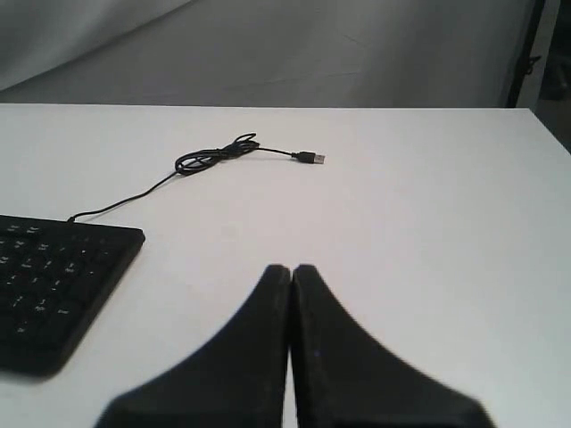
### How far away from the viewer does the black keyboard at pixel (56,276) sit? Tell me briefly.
I'd estimate 33.0 cm.

